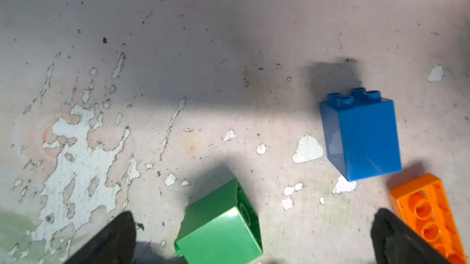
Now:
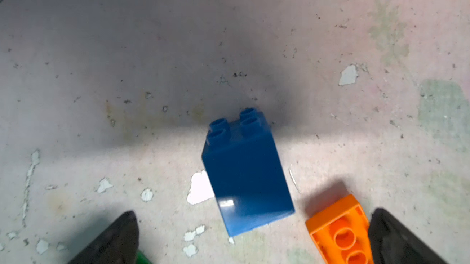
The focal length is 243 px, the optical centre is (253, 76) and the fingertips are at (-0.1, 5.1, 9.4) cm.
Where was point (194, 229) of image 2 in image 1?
[293, 185]
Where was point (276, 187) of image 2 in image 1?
[390, 147]
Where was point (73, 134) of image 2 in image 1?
[214, 89]
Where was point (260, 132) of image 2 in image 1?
[381, 101]
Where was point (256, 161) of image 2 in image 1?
[377, 122]
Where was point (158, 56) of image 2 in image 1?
[291, 36]
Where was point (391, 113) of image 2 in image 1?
[467, 111]
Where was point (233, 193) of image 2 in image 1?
[357, 145]
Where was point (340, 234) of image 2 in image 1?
[418, 207]
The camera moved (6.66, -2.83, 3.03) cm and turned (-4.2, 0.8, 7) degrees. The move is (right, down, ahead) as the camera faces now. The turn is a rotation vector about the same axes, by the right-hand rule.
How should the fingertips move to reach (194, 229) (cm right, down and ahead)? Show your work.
Match in image 1: (293, 185)
Lens distortion: small
With the camera's turn undone = (293, 185) rotated by (4.2, -0.8, -7) degrees = (300, 159)
Parallax in x = 300 - 194 = 106 px
Pixels from centre = 300 - 253 = 47 px
Depth = (focal length · move right - pixels from centre · move ahead) / parallax = (243 · 6.66 - 47 · 3.03) / 106 = (1618.38 - 142.41) / 106 = 1475.97 / 106 = 13.9 cm
Right of the camera ≈ -3.4 cm
Down from the camera ≈ 8.1 cm
Offset = (right, down, depth) - fingertips = (-3.4, 8.1, 13.9) - (-0.1, 5.1, 9.4) = (-3.3, 3.0, 4.5) cm
Would closing now pinch that exact spot? no
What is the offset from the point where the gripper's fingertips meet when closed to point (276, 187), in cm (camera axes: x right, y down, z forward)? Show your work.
Match in image 1: (390, 147)
Lens distortion: small
With the camera's turn undone = (390, 147) rotated by (4.2, -0.8, -7) degrees = (390, 111)
Parallax in x = 390 - 276 = 114 px
Pixels from centre = 390 - 253 = 137 px
Depth = (focal length · move right - pixels from centre · move ahead) / parallax = (243 · 6.66 - 137 · 3.03) / 114 = (1618.38 - 415.11) / 114 = 1203.27 / 114 = 10.6 cm
Right of the camera ≈ 1.0 cm
Down from the camera ≈ 4.5 cm
Offset = (right, down, depth) - fingertips = (1.0, 4.5, 10.6) - (-0.1, 5.1, 9.4) = (1.1, -0.6, 1.2) cm
Would closing now pinch that exact spot? maybe
